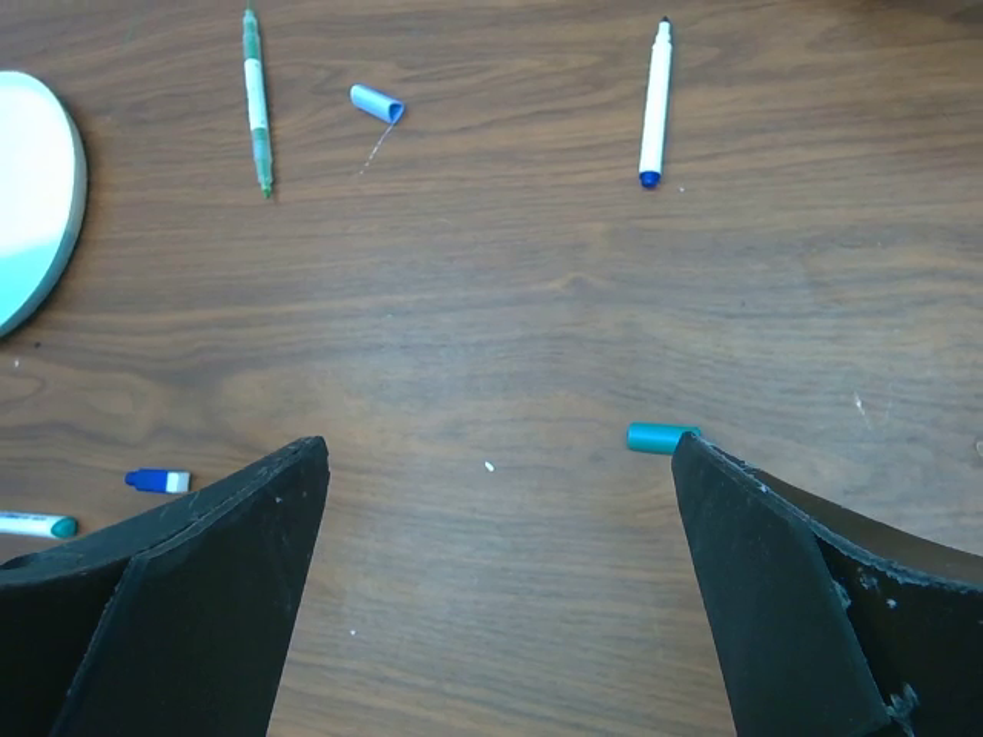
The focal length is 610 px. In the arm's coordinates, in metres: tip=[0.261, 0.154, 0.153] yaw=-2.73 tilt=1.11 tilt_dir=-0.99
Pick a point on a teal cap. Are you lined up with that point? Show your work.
Teal cap: pixel (647, 438)
Going straight down, the gripper lands at: (600, 474)
Error right in the picture ≈ 0.023 m
Error up in the picture ≈ 0.015 m
Picture right, in the arm's axes = (cos(yaw), sin(yaw)) = (cos(-2.73), sin(-2.73)) = (-0.916, -0.400)
Picture up, in the arm's axes = (-sin(yaw), cos(yaw)) = (0.400, -0.916)
Move = error right × picture right + error up × picture up = 0.023 × (-0.916, -0.400) + 0.015 × (0.400, -0.916) = (-0.015, -0.023) m
New position = tip + move = (0.261, 0.154) + (-0.015, -0.023) = (0.246, 0.131) m
Distance to move = √((-0.015)² + (-0.023)²) = 0.027 m
Lined up (within 0.02 m)? 0.027 ≥ 0.02, so no
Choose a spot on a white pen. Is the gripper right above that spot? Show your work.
White pen: pixel (656, 100)
Going straight down, the gripper lands at: (600, 474)
Error right in the picture ≈ 0.037 m
Error up in the picture ≈ 0.174 m
Picture right, in the arm's axes = (cos(yaw), sin(yaw)) = (cos(-2.73), sin(-2.73)) = (-0.916, -0.400)
Picture up, in the arm's axes = (-sin(yaw), cos(yaw)) = (0.400, -0.916)
Move = error right × picture right + error up × picture up = 0.037 × (-0.916, -0.400) + 0.174 × (0.400, -0.916) = (0.036, -0.174) m
New position = tip + move = (0.261, 0.154) + (0.036, -0.174) = (0.297, -0.020) m
Distance to move = √(0.036² + (-0.174)²) = 0.178 m
Lined up (within 0.02 m)? 0.178 ≥ 0.02, so no
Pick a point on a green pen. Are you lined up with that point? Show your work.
Green pen: pixel (251, 26)
Going straight down, the gripper lands at: (600, 474)
Error right in the picture ≈ -0.205 m
Error up in the picture ≈ 0.280 m
Picture right, in the arm's axes = (cos(yaw), sin(yaw)) = (cos(-2.73), sin(-2.73)) = (-0.916, -0.400)
Picture up, in the arm's axes = (-sin(yaw), cos(yaw)) = (0.400, -0.916)
Move = error right × picture right + error up × picture up = -0.205 × (-0.916, -0.400) + 0.280 × (0.400, -0.916) = (0.300, -0.174) m
New position = tip + move = (0.261, 0.154) + (0.300, -0.174) = (0.561, -0.020) m
Distance to move = √(0.300² + (-0.174)²) = 0.347 m
Lined up (within 0.02 m)? 0.347 ≥ 0.02, so no
